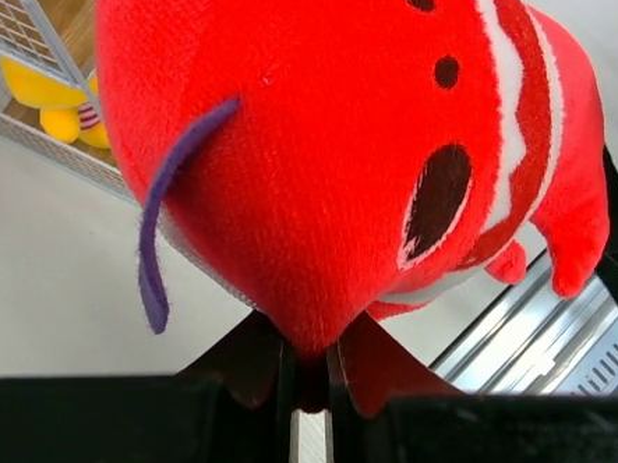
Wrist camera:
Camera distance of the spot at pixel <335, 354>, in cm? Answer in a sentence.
From where the picture was taken, the spot at pixel <335, 354> is about 8.8 centimetres away.

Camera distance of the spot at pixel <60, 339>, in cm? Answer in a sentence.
From where the picture was taken, the spot at pixel <60, 339> is about 48.5 centimetres away.

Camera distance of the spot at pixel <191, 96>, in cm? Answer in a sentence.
From where the picture was taken, the spot at pixel <191, 96> is about 8.8 centimetres away.

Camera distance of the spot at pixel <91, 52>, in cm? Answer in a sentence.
From where the picture was taken, the spot at pixel <91, 52> is about 29.1 centimetres away.

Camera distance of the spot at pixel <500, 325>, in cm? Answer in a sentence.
From where the picture was taken, the spot at pixel <500, 325> is about 51.8 centimetres away.

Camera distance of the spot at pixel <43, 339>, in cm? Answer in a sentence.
From where the picture was taken, the spot at pixel <43, 339> is about 48.3 centimetres away.

